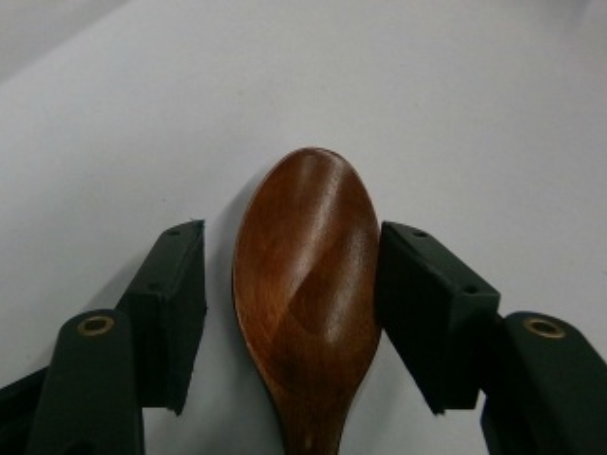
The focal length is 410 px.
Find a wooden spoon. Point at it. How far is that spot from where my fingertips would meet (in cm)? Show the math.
Where the fingertips would meet: at (291, 255), depth ≈ 11.4 cm
Wooden spoon: at (308, 241), depth ≈ 9.6 cm
Ahead = object depth - fingertip depth = 9.6 - 11.4 = -1.8 cm
Right of the fingertips ≈ 0.3 cm
Down from the fingertips ≈ -0.4 cm
Total distance = √(ahead² + right² + down²) = √((-1.8)² + 0.3² + (-0.4)²) = 1.9 cm
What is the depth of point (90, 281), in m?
0.108
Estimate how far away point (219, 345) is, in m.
0.104
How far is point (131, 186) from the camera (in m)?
0.122
